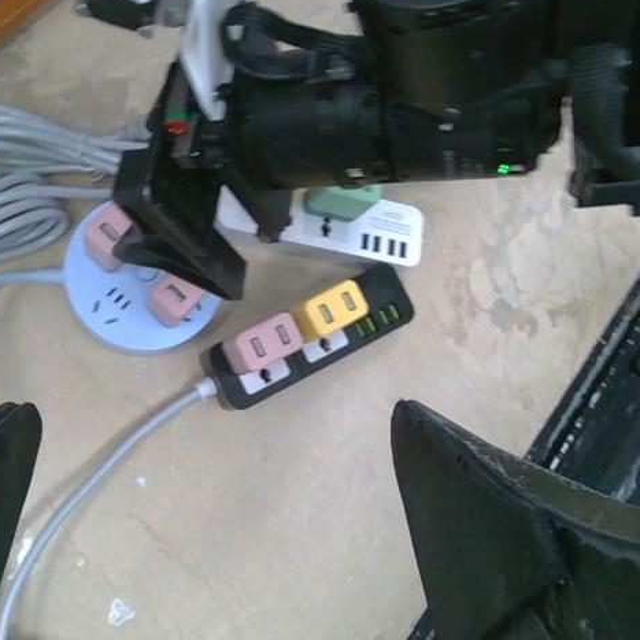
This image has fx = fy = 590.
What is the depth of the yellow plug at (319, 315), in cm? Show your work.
Physical size ≈ 4.7 cm
Edges: (297, 327), (362, 294)
Size in pixels = √((362 - 297)² + (327 - 294)²) = 73 px
Distance = focal length · physical size / size in pixels = 590 · 4.7 / 73 = 38.0 cm
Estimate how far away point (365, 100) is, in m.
0.217
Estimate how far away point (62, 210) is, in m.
0.391
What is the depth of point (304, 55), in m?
0.229
